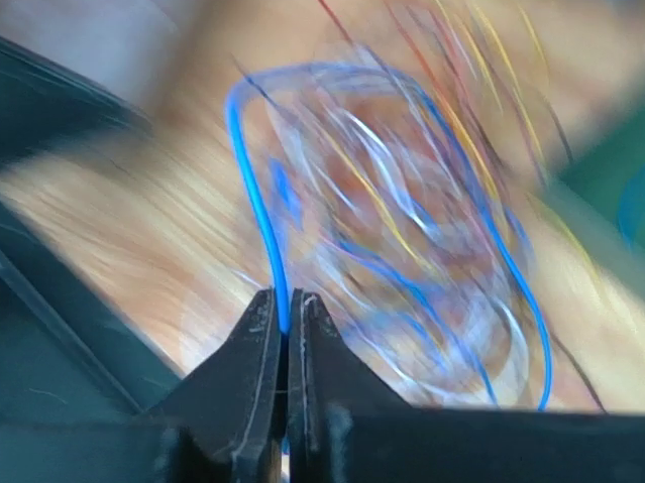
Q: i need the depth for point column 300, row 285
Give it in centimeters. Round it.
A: 36
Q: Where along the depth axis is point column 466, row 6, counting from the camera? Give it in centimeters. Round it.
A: 39
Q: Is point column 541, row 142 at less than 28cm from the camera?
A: No
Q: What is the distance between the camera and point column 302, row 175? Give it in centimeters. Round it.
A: 38
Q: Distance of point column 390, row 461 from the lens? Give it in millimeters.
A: 33
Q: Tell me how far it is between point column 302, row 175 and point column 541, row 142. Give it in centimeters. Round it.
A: 13
